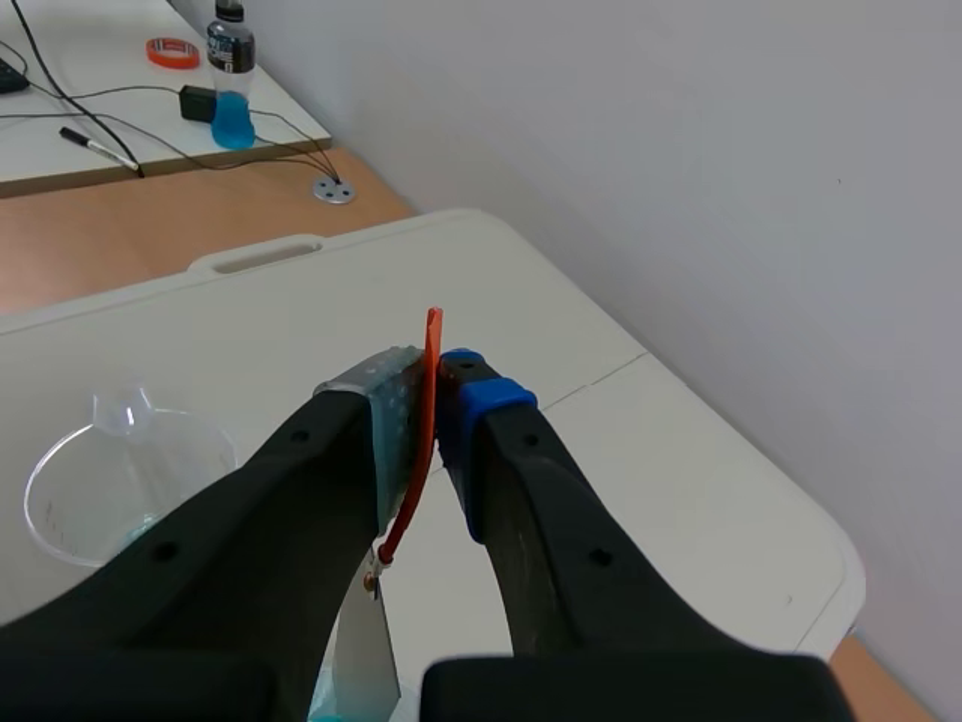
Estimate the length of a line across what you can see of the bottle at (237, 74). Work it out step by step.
True size ~ 5.8 cm
Edges: (214, 74), (253, 74)
Size in the image = 253 - 214 = 39 px
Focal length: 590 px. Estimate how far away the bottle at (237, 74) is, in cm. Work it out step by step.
Distance = focal length * true size / size in the image = 590 * 5.8 / 39 = 87.7 cm
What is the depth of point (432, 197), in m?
0.959
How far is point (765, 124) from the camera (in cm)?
56.2
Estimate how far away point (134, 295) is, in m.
0.463
